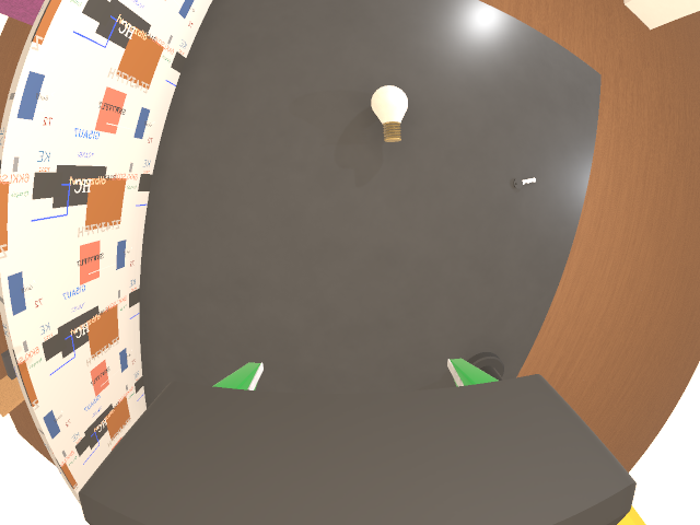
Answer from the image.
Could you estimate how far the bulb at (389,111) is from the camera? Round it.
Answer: 15 in from the camera.
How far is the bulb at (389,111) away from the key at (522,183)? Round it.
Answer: approx 10 in
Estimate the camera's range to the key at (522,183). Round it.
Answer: The key at (522,183) sits about 17 in away.
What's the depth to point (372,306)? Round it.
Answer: Somewhere near 19 in.
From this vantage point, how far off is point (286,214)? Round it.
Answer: About 18 in from the camera.
